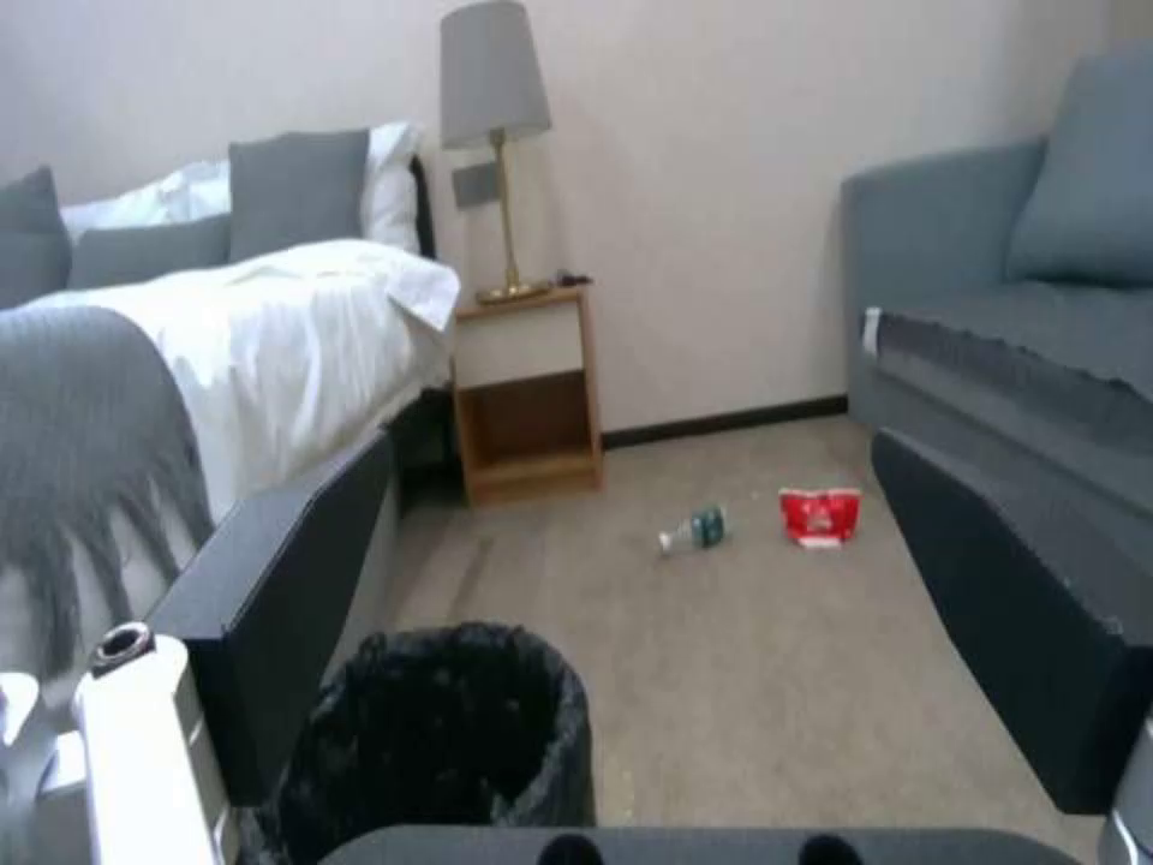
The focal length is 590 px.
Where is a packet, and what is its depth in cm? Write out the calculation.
Location: (819, 517)
Edges: (784, 518), (858, 516)
Apparent size = √((858 - 784)² + (518 - 516)²) = 74 px
True size ≈ 15.2 cm
Depth = focal length × true size / apparent size = 590 × 15.2 / 74 = 121.2 cm
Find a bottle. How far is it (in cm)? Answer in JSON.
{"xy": [694, 530], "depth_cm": 130.9}
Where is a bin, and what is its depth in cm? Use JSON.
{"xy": [446, 732], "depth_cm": 58.2}
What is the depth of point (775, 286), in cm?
189.5
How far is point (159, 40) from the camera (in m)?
1.86
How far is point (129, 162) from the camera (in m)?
1.94
